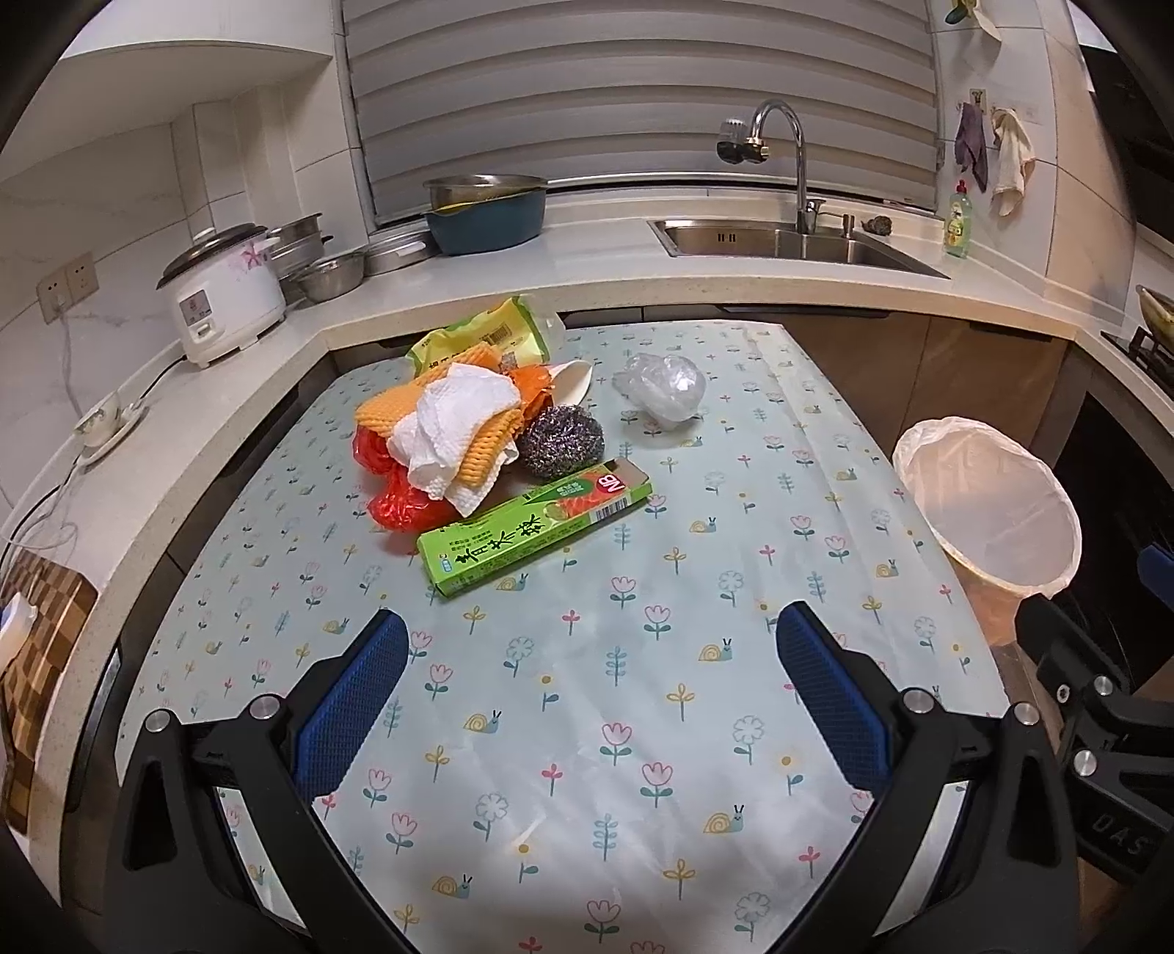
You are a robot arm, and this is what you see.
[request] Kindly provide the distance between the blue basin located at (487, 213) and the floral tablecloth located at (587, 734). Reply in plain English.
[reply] Around 88.4 cm.
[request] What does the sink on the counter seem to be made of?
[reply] Stainless steel
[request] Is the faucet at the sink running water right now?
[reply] No, no water is coming out of the faucet.
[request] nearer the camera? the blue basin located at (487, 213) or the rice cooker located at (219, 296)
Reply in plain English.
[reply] The rice cooker sits closer.
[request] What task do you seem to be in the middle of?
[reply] You seem to be clearing the clutter off the table, perhaps putting rubbish in the lined bin beside it.
